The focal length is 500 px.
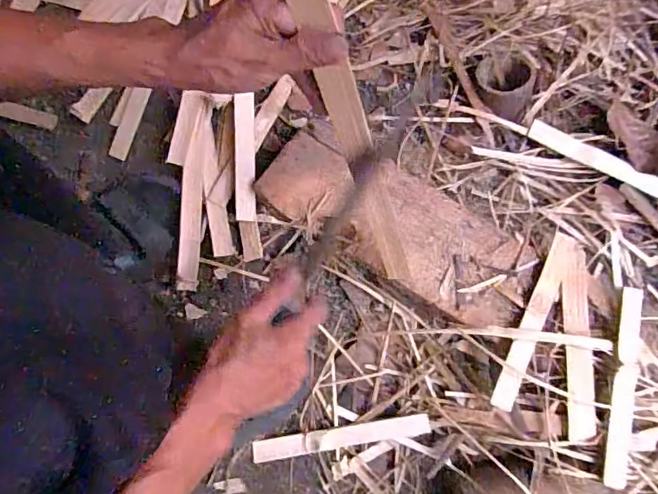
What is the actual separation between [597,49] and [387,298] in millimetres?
421

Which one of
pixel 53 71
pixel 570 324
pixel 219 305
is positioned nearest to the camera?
pixel 53 71

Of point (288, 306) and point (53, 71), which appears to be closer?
point (53, 71)

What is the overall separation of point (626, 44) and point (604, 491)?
551mm

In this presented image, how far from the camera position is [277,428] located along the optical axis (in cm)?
59.0

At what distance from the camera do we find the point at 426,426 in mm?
567

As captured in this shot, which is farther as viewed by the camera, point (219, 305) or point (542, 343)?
point (219, 305)

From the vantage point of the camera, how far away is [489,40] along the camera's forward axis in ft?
2.080

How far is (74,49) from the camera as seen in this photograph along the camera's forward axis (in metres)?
0.323

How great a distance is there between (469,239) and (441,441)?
0.768 ft

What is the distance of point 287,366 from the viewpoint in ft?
1.321

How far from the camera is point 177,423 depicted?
0.360m

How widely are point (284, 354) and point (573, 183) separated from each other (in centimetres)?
46.0

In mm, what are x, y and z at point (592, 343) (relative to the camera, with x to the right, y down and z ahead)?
(283, 103, 533)

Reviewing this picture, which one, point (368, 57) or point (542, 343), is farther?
point (368, 57)

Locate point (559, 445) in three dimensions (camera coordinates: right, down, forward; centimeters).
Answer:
(24.1, 20.8, 52.0)

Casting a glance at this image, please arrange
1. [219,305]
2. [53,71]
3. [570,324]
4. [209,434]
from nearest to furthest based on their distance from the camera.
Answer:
[53,71], [209,434], [570,324], [219,305]

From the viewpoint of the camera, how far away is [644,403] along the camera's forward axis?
528 mm

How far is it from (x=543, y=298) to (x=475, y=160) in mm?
193

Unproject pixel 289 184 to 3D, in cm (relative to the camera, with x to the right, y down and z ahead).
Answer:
(-4.7, -7.4, 59.7)

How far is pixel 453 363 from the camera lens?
0.582m

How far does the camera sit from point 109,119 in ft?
2.102

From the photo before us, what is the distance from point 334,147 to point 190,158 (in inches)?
6.97
